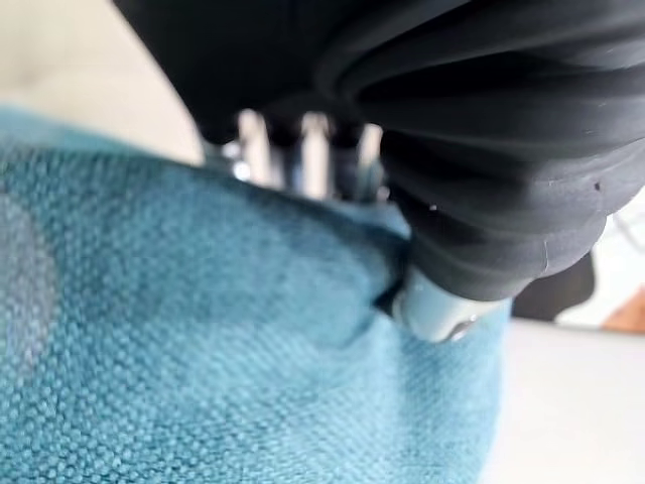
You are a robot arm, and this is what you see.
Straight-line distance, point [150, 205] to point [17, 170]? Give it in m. roughly 0.028 metres
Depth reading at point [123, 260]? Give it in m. roughly 0.078 metres
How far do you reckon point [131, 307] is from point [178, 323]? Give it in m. roughly 0.012 metres
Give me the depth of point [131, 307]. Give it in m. roughly 0.079 metres
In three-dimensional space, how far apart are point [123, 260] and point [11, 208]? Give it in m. roughly 0.025 metres
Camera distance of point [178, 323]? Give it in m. roughly 0.082 metres
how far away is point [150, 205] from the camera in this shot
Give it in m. roughly 0.077 metres
